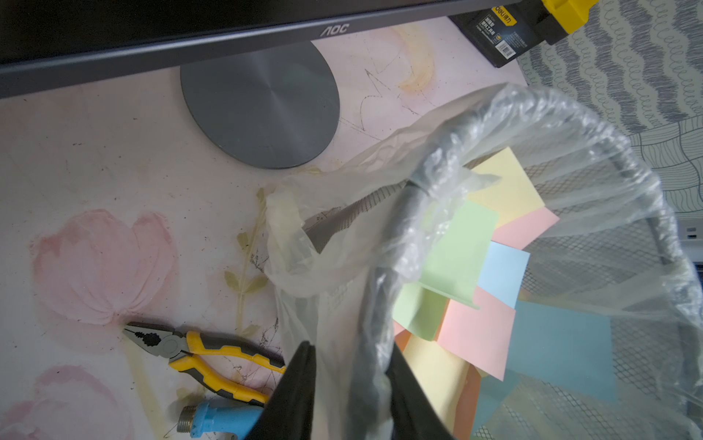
1. How far are the spot at (291,126) and the spot at (296,98) from each other?
A) 39 mm
B) 21 mm
C) 73 mm
D) 135 mm
A
2. Range to the spot at (538,247)?
A) 46 mm
B) 211 mm
C) 451 mm
D) 99 mm
B
3. Taking the spot at (345,408) as the closer one, how much farther is the spot at (291,126)?
A) 547 mm
B) 256 mm
B
